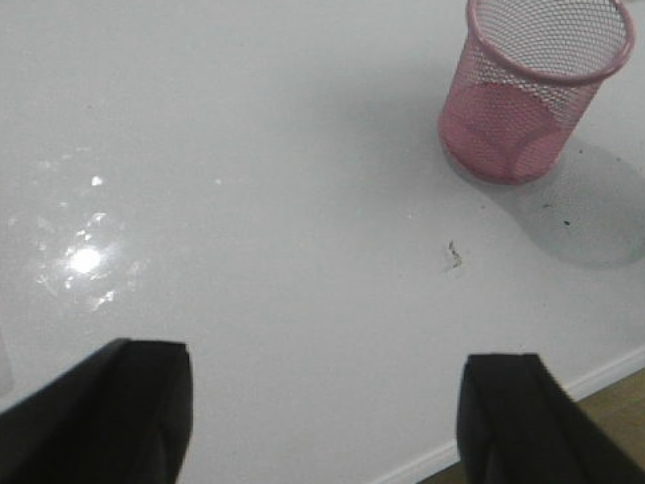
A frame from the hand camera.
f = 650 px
3D dist the surface at x=415, y=446 to the surface at x=111, y=246: 20.5 cm.
the surface at x=155, y=339 z distance from camera: 36.8 cm.
the surface at x=11, y=287 distance from the surface at x=280, y=154: 17.5 cm.
sensor-to-surface at x=280, y=154 distance: 42.1 cm.
